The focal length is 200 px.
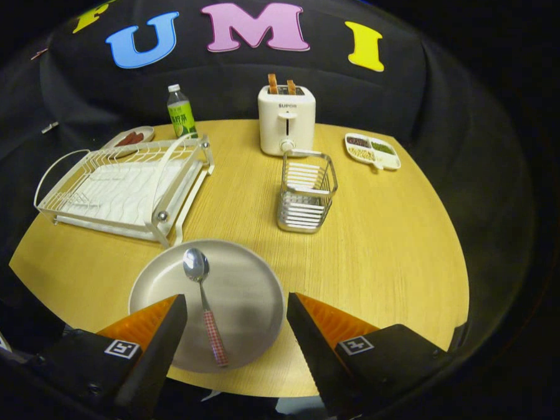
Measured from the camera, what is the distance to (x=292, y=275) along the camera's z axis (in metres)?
0.260

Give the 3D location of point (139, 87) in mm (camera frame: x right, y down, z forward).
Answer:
(-507, -577, 514)

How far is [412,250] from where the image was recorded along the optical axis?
29.9cm

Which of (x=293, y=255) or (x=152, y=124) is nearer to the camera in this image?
(x=293, y=255)

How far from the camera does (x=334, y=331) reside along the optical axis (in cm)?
8.7

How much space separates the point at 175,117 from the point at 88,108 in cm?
67.0

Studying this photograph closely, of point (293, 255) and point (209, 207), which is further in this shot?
point (209, 207)

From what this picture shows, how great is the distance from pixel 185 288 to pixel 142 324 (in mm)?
166

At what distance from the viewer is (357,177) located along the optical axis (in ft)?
1.408

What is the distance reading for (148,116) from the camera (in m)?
0.638

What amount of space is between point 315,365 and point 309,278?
0.182 meters

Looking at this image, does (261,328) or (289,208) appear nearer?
(261,328)

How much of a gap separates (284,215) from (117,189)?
37.7 cm

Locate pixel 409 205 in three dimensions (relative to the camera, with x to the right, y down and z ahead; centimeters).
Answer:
(28.8, -1.6, 38.3)

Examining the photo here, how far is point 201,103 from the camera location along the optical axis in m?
0.629

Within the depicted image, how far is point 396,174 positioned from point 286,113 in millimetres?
322

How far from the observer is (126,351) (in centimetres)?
4.4

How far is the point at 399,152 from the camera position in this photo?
56.0cm

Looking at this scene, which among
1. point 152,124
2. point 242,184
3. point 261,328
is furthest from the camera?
point 152,124

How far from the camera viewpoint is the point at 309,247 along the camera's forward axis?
0.293 m

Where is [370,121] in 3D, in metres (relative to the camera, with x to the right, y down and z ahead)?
(0.401, -0.419, 0.723)

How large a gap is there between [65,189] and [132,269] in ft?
1.476

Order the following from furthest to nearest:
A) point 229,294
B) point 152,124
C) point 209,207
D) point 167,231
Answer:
point 152,124 > point 209,207 > point 167,231 > point 229,294
